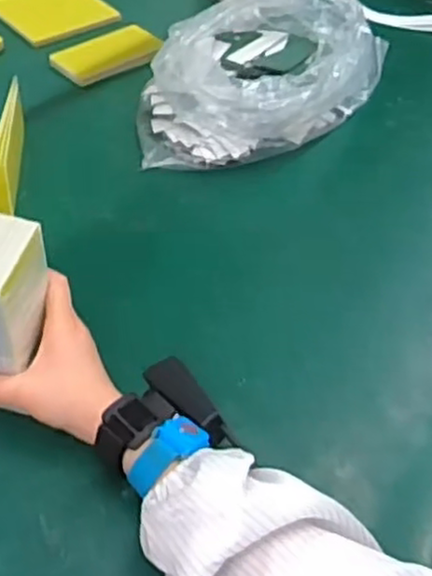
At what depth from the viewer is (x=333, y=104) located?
840mm

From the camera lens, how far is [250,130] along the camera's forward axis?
30.24 inches

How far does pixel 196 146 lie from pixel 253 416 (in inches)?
12.77

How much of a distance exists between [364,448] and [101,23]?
26.16 inches

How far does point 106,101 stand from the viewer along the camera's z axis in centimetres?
82.8

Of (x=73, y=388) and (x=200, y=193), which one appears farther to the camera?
(x=200, y=193)

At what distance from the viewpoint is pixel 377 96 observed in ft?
2.947

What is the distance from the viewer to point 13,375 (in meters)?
0.495

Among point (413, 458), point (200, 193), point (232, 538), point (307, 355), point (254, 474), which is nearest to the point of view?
point (232, 538)

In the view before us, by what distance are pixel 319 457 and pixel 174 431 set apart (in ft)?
0.409

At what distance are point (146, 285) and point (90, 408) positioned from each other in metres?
0.159

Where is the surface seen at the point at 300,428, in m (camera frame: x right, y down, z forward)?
(0.064, 0.106, 0.559)

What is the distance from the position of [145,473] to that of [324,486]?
0.133 metres

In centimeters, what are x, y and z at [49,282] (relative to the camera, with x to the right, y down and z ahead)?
(-12.3, -0.4, 52.6)

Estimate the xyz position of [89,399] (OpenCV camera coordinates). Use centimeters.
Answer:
(-8.7, 7.6, 49.5)

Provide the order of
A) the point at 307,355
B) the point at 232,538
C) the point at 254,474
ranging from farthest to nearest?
1. the point at 307,355
2. the point at 254,474
3. the point at 232,538

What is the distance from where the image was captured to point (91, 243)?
64.3 cm

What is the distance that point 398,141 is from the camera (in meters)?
0.852

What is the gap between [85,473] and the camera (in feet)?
1.663

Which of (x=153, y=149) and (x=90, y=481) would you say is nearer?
(x=90, y=481)

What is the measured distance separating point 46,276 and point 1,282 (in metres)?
0.075

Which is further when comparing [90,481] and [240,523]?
[90,481]

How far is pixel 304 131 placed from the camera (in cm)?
81.9
